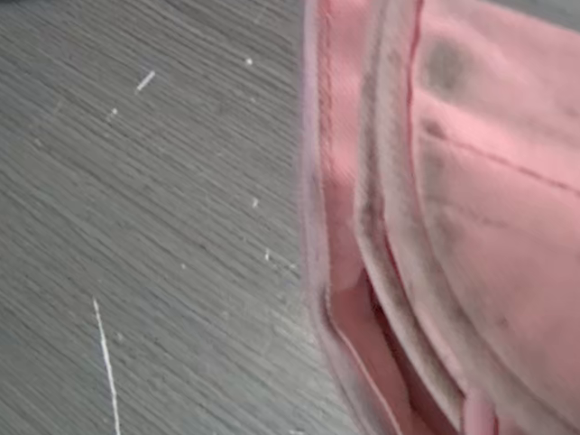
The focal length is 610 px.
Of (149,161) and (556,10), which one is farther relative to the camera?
(149,161)

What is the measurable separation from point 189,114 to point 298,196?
1.91 inches

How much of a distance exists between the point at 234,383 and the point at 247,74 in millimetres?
94

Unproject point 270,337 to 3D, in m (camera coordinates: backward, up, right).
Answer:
(-0.210, -0.035, -0.004)

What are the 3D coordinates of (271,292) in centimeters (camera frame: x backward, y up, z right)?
(-20.8, -2.2, -0.4)

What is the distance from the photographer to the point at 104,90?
0.796 ft

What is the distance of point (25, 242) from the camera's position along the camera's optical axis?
0.877 feet

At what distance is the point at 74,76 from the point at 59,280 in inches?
2.73

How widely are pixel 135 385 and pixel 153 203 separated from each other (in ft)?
0.196

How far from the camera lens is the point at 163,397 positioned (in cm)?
23.5

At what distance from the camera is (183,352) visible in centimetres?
22.9

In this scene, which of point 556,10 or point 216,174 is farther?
point 216,174

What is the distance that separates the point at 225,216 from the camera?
21.7 centimetres

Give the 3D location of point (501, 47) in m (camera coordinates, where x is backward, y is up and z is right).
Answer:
(-0.078, 0.022, 0.029)

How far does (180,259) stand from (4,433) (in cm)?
10.4

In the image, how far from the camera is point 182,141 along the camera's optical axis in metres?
0.224

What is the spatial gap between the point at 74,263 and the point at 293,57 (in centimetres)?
11.1

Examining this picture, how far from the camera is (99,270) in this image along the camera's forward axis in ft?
0.813

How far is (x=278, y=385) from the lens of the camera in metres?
0.209

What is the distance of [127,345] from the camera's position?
243 millimetres
